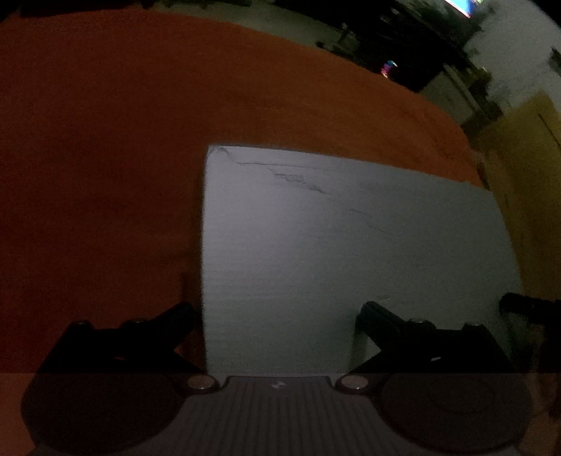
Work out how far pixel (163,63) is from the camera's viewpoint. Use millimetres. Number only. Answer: 365
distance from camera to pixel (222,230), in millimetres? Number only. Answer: 141
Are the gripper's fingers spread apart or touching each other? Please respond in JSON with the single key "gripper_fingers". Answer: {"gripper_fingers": "spread apart"}
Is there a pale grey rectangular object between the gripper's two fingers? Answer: Yes, there is.
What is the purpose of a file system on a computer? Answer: A file system organises how data is stored on and retrieved from a storage device.
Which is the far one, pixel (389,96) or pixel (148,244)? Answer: pixel (389,96)
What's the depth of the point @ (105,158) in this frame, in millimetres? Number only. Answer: 262
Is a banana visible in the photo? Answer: No, there is not.
